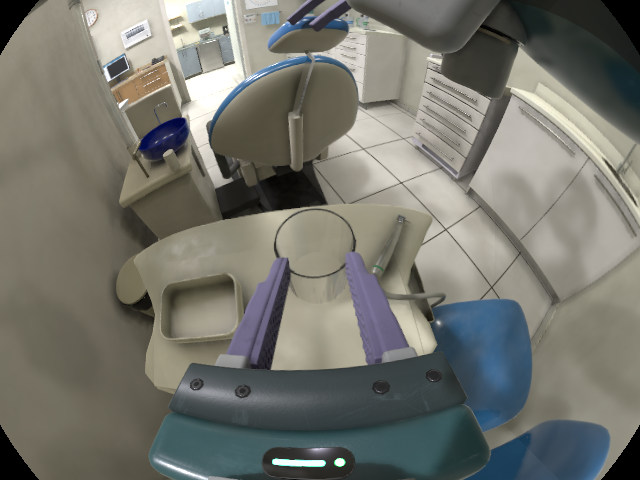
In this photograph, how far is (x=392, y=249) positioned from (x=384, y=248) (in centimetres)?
1.3

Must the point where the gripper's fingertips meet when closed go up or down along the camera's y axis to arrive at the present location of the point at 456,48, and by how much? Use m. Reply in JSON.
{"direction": "up", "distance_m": 0.109}

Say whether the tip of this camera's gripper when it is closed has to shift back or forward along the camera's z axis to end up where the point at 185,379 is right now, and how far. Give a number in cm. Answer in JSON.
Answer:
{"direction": "back", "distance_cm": 11.7}

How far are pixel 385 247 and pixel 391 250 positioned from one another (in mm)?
10

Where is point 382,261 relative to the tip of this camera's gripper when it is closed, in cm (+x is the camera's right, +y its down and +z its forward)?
(9.1, 1.2, 14.3)

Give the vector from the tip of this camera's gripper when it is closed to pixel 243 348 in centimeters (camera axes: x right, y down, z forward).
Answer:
(-2.8, 2.4, -9.1)

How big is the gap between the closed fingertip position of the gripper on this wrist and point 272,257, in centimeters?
18.6

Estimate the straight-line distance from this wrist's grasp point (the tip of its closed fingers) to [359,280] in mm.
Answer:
51

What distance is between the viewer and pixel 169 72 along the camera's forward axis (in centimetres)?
194.8

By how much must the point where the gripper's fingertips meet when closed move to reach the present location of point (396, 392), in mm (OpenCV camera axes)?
(21, 20, -122)

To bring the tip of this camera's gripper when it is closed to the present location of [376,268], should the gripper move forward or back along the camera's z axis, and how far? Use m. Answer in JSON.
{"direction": "forward", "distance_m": 0.138}

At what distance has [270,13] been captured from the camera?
2.06 meters

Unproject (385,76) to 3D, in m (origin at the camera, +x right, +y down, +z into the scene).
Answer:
(0.679, -1.694, 1.806)

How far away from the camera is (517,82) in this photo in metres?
0.87

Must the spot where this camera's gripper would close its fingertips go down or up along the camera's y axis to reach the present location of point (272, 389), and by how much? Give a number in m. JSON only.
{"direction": "down", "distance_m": 0.021}

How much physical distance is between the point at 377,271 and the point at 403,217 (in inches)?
4.57

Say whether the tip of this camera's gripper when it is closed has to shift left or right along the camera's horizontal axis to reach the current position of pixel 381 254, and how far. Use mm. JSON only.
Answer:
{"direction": "right", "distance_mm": 92}

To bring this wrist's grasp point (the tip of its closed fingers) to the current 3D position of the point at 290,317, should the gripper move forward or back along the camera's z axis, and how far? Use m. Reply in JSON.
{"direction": "forward", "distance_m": 0.120}

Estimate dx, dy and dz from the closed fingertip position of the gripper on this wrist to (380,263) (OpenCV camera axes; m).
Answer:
(0.088, 0.015, 0.141)

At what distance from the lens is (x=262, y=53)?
2.64 m
